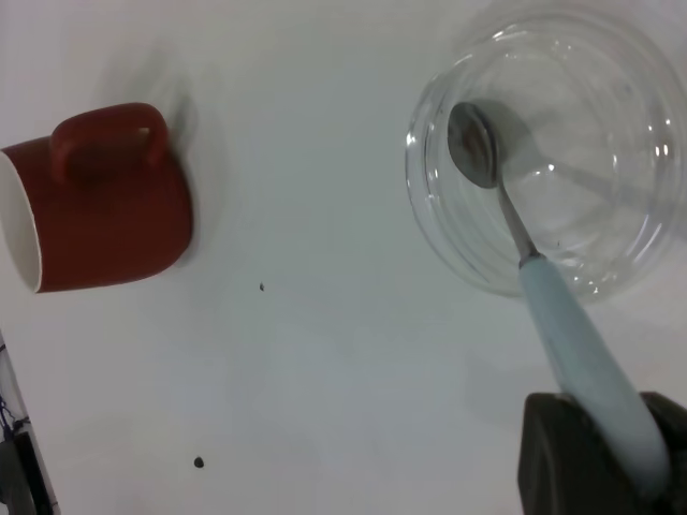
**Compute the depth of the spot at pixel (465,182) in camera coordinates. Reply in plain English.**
The camera is 227 mm from the spot at pixel (465,182).

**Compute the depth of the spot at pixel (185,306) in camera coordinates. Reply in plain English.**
The camera is 422 mm from the spot at pixel (185,306).

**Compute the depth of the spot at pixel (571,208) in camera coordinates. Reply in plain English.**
The camera is 199 mm from the spot at pixel (571,208).

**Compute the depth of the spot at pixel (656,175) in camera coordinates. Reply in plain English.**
The camera is 178 mm from the spot at pixel (656,175).

